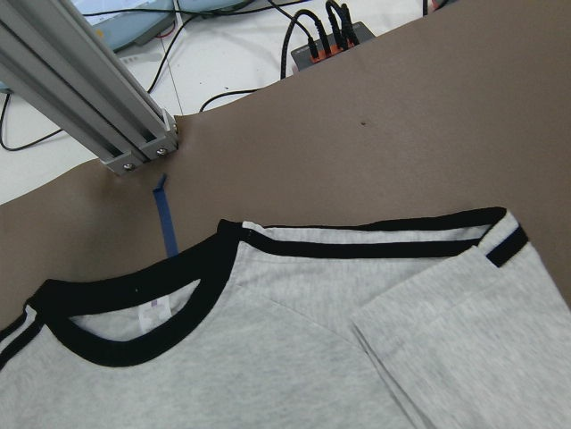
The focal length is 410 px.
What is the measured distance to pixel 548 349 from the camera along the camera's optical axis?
0.820 feet

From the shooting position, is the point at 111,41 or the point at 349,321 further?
the point at 111,41

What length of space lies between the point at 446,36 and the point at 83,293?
379mm

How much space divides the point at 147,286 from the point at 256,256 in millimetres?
93

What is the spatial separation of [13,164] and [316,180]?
18.05 inches

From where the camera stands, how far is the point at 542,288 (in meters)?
0.258

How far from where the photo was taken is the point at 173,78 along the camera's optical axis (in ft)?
1.827

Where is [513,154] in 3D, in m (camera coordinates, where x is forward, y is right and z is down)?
(0.307, 0.169, -0.044)

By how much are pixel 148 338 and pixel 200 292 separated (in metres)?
0.051

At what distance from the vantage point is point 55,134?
0.566 meters

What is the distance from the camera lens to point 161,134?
1.158ft

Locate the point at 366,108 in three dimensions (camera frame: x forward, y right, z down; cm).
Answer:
(35.0, 6.7, -8.9)

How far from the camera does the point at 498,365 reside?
0.253 metres

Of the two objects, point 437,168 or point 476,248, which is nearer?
point 476,248

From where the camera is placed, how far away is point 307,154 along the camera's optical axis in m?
0.346

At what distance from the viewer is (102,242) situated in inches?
14.08

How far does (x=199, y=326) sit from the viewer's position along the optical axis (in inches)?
12.12

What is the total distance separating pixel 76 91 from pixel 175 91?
0.269 m

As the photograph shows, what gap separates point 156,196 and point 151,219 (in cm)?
2.2

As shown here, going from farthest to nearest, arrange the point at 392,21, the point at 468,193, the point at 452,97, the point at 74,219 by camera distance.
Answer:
1. the point at 392,21
2. the point at 74,219
3. the point at 452,97
4. the point at 468,193

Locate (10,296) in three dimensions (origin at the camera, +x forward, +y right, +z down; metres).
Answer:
(0.359, -0.241, 0.072)

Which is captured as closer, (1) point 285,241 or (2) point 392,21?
(1) point 285,241

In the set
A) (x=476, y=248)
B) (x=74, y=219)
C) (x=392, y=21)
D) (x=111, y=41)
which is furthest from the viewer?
(x=111, y=41)
